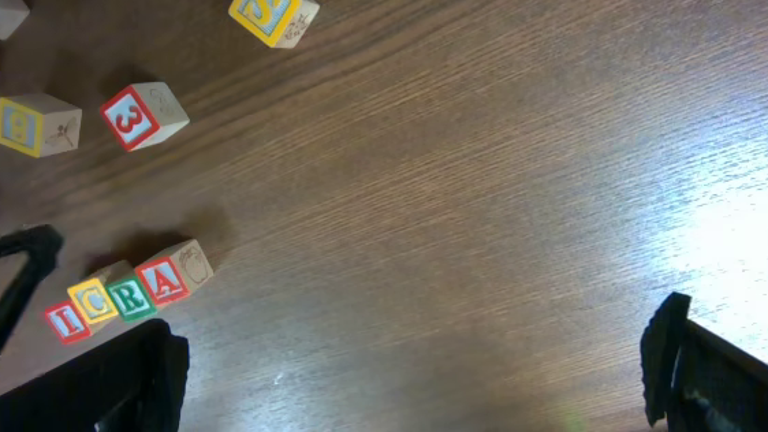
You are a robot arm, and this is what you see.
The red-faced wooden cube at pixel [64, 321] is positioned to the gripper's left.
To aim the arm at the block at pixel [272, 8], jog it 6 cm to the left and 6 cm up.
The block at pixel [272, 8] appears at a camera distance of 23 cm.
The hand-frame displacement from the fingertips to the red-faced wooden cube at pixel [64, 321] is 23 cm to the left, 15 cm down and 17 cm forward.
